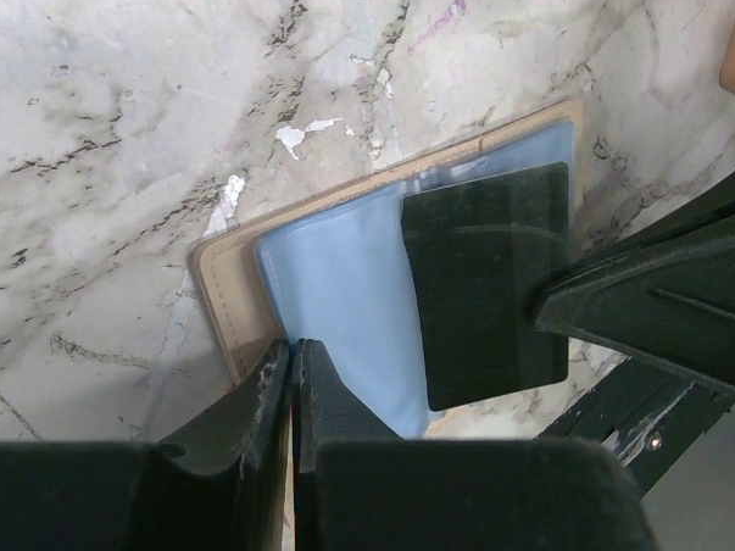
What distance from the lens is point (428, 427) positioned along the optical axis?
0.204 metres

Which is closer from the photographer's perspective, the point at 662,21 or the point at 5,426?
the point at 5,426

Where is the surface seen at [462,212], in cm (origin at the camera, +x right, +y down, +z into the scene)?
(3.0, -2.0, 17.2)

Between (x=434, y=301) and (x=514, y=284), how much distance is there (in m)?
0.029

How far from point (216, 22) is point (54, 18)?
35mm

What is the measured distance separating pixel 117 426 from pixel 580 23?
206 mm

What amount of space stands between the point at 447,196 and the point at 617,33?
0.365 feet

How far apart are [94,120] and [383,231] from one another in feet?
0.277

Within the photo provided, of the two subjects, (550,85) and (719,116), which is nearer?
(550,85)

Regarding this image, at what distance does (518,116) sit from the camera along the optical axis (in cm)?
19.3

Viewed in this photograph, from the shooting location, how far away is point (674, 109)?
25.7cm

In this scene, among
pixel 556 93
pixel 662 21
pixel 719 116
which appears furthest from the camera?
pixel 719 116

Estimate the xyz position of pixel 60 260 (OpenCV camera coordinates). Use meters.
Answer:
(-0.069, -0.003, 0.113)

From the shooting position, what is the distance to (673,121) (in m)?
0.259

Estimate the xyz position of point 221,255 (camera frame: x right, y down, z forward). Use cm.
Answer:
(-3.9, -0.5, 13.7)

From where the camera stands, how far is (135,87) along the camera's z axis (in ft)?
0.376

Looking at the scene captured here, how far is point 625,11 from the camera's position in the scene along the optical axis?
0.215 meters

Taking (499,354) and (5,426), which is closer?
(5,426)

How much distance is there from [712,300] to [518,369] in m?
0.064

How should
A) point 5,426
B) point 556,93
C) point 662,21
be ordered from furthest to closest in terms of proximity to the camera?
point 662,21
point 556,93
point 5,426

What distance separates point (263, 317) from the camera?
148 millimetres

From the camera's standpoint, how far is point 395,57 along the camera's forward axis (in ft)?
0.509

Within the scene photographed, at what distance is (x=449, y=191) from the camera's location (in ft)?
0.552
